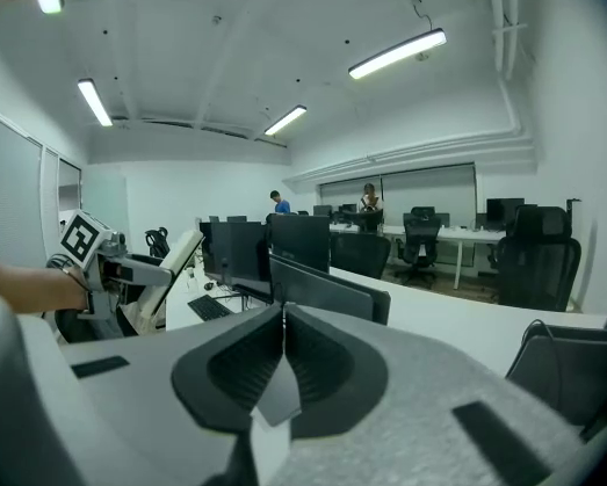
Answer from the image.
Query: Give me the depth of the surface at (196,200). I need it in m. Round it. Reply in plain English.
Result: 3.5 m, roughly.
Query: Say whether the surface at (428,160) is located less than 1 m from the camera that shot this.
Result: no
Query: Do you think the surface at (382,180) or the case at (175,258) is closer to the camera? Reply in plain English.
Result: The case at (175,258), by the look of it.
